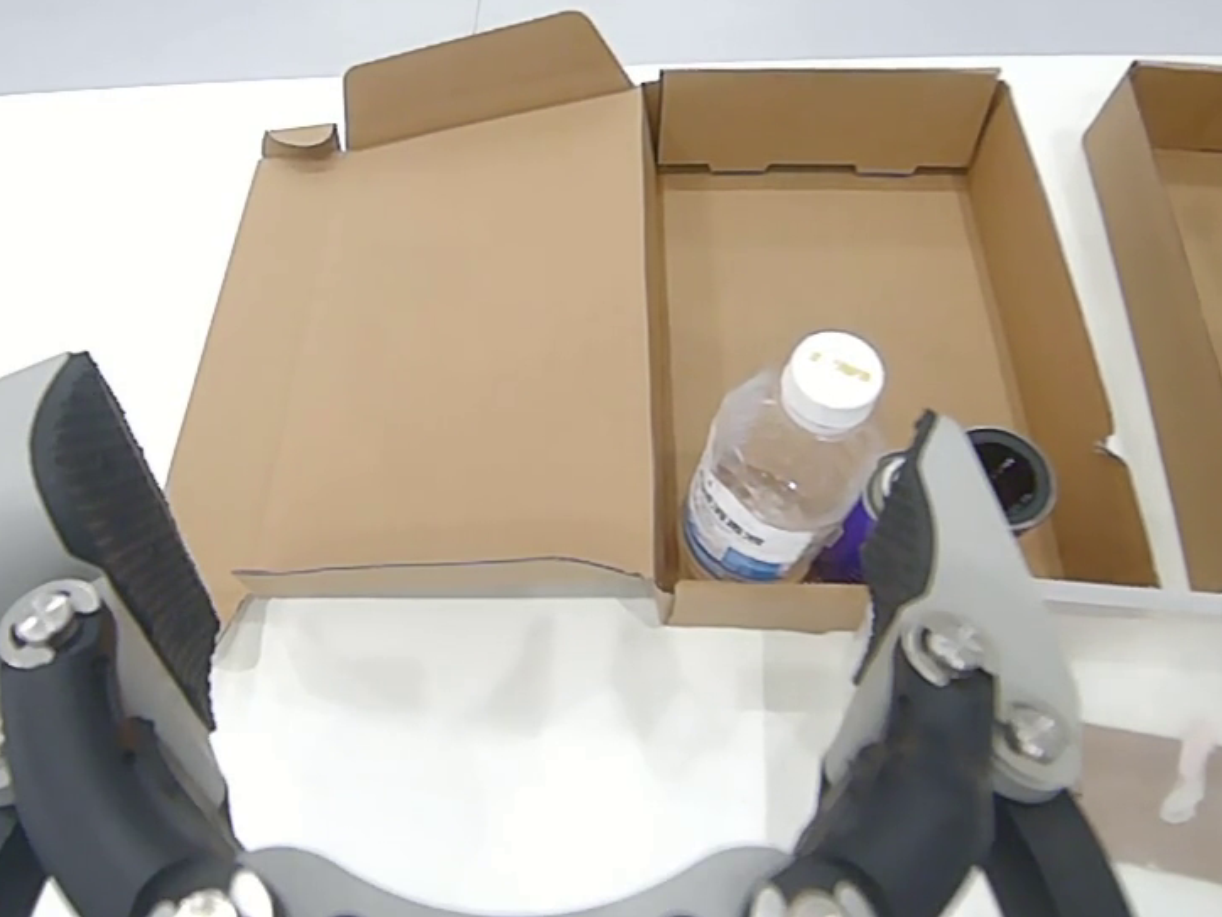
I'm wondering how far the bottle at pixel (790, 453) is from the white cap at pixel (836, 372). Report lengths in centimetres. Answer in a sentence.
distance from the white cap at pixel (836, 372) to the bottle at pixel (790, 453) is roughly 3.8 centimetres
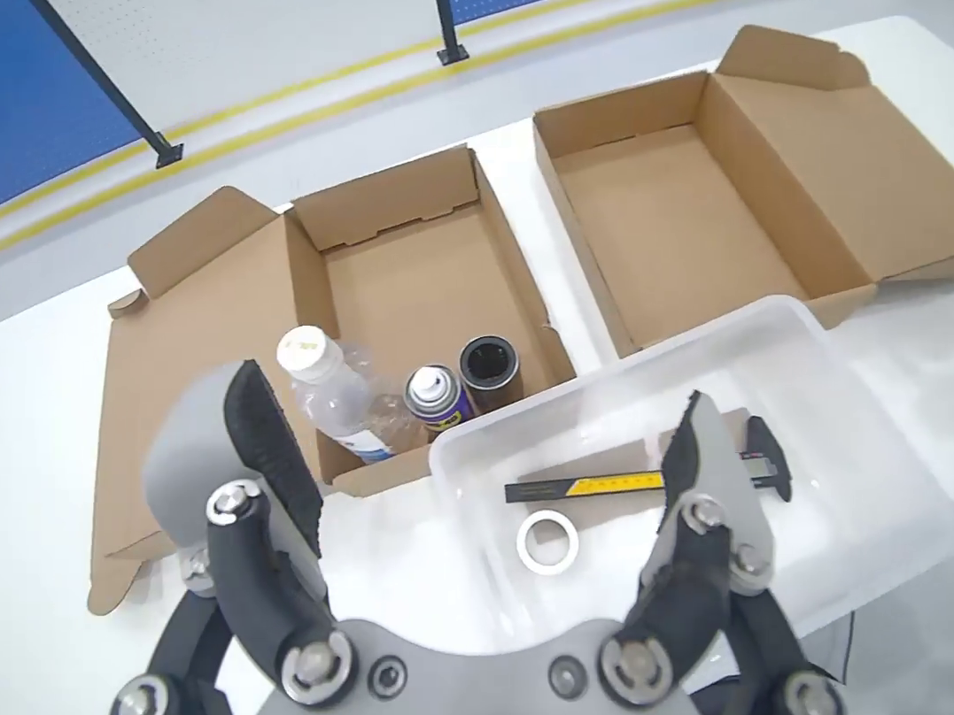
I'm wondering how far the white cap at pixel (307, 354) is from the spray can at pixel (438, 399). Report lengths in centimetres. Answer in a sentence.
distance from the spray can at pixel (438, 399) to the white cap at pixel (307, 354) is roughly 9.9 centimetres
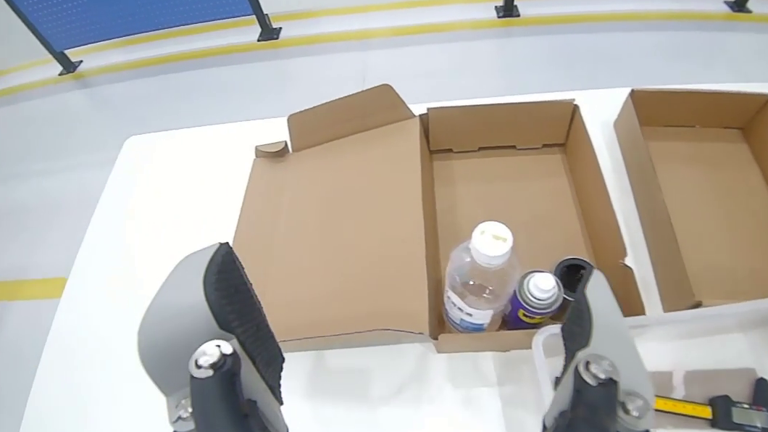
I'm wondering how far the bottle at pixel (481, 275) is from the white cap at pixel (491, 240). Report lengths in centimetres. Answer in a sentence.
distance from the white cap at pixel (491, 240) to the bottle at pixel (481, 275) is roughly 3.5 centimetres
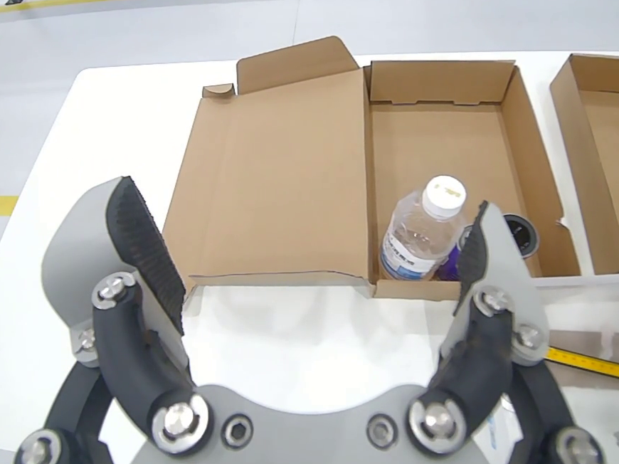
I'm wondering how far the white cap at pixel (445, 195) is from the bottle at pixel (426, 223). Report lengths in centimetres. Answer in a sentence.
distance from the bottle at pixel (426, 223) to the white cap at pixel (445, 195) is roughly 3.4 centimetres
